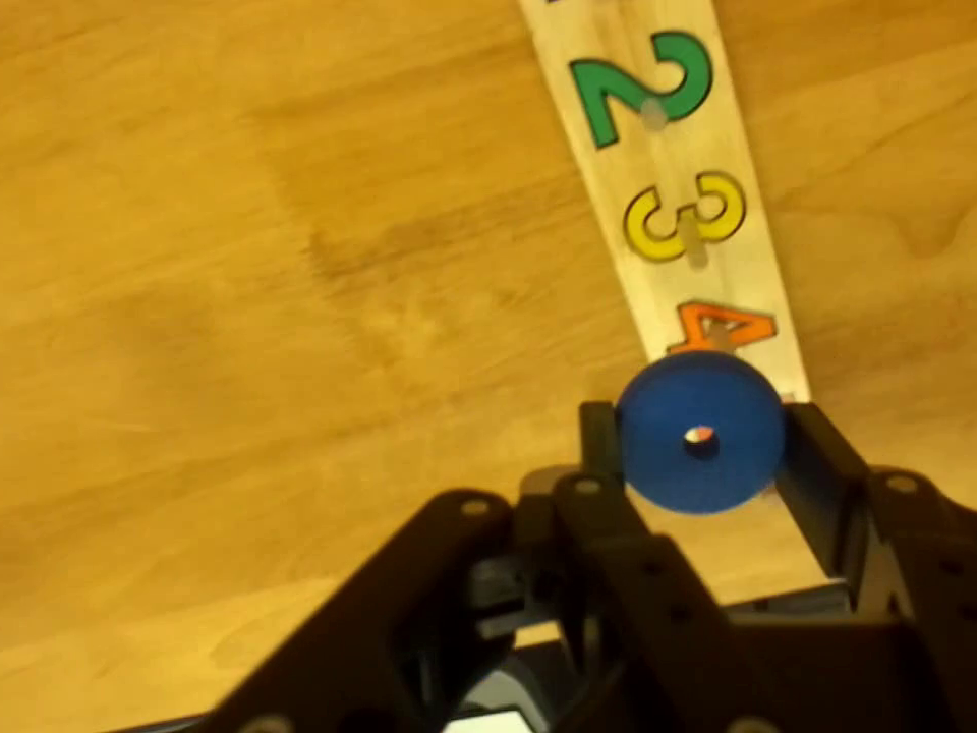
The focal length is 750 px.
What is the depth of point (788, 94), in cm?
24.4
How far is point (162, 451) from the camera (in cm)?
31.8
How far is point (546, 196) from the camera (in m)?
0.262
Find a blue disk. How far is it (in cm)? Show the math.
Position in the image: (701, 396)
Edges: (698, 351), (709, 513)
Apparent size = √((709 - 698)² + (513 - 351)²) = 162 px
True size ≈ 3.5 cm
Distance = focal length · true size / apparent size = 750 · 3.5 / 162 = 16.2 cm
